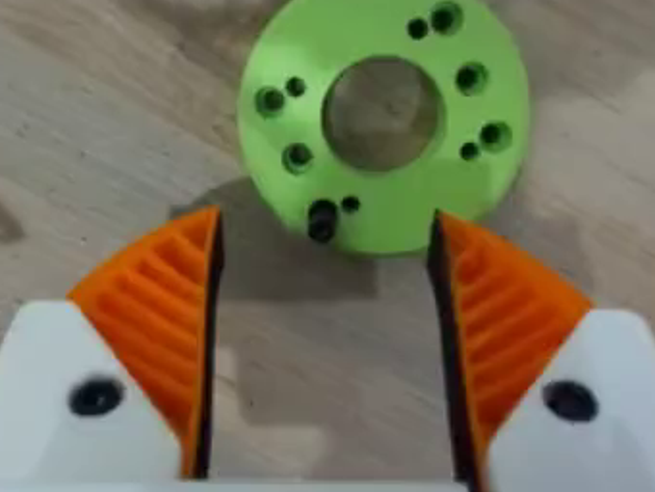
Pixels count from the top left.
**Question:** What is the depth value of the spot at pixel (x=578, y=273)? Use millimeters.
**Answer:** The camera is 247 mm from the spot at pixel (x=578, y=273).

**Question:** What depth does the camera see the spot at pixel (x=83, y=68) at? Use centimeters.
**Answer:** I'd say 23.3 cm.

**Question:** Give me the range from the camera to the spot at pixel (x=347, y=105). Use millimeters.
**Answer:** 233 mm from the camera.

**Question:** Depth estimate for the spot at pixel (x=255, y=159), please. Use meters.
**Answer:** Somewhere near 0.221 m.

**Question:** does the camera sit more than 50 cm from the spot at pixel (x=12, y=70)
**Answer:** no

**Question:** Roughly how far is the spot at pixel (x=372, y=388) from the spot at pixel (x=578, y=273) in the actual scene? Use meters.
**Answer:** It comes to 0.084 m.

